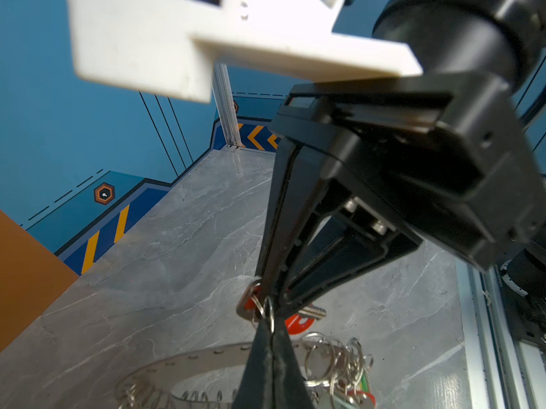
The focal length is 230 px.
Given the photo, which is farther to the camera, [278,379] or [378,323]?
[378,323]

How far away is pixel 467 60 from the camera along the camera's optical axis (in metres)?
0.073

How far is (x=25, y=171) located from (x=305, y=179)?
0.526m

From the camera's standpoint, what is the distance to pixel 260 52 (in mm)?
60

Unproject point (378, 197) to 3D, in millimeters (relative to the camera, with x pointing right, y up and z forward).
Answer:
(38, 3, 84)

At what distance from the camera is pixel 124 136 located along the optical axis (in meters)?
0.523

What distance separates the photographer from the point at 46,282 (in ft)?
1.456

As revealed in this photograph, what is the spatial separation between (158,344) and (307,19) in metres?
0.463

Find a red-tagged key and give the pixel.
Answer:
(297,323)

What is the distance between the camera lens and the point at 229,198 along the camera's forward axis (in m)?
0.622

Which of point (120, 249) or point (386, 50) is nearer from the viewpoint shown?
point (386, 50)

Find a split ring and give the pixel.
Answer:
(269, 311)

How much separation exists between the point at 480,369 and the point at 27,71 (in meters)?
0.800

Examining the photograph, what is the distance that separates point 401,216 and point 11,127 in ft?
1.800

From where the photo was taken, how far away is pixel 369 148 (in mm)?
75

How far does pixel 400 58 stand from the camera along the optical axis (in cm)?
6.3

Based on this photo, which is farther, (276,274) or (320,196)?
(276,274)

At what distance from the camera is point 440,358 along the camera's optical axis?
13.29 inches

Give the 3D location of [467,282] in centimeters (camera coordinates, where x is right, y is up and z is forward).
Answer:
(34.2, -12.8, 40.7)
